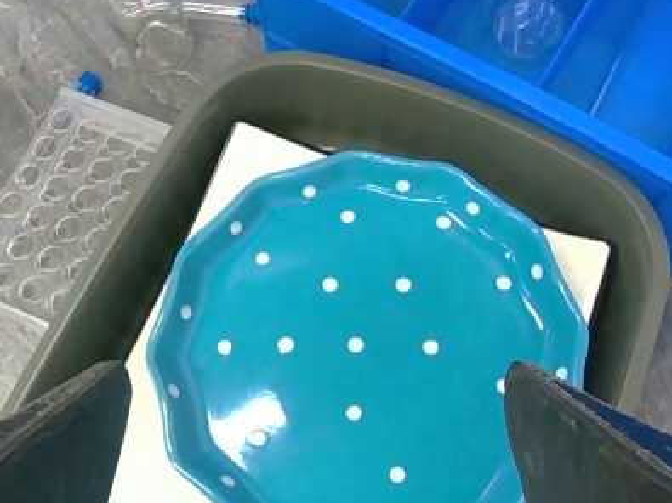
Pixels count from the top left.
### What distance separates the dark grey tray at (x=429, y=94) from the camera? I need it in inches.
About 13.6 in.

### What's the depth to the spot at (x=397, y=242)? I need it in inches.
About 13.1 in from the camera.

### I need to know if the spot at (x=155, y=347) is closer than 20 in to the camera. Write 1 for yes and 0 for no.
1

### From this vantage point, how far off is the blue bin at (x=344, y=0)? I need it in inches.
Around 13.4 in.

